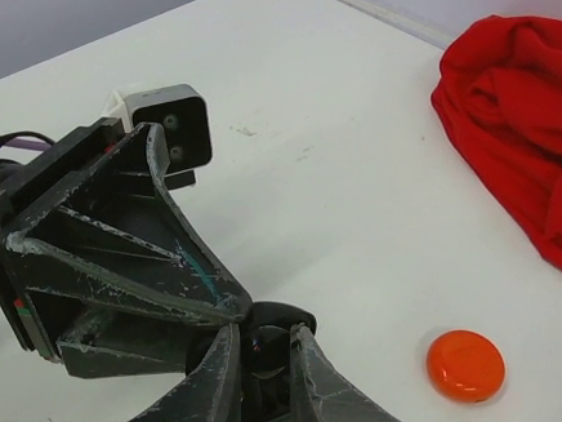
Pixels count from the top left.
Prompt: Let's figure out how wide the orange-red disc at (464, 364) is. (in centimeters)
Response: ~4.8cm

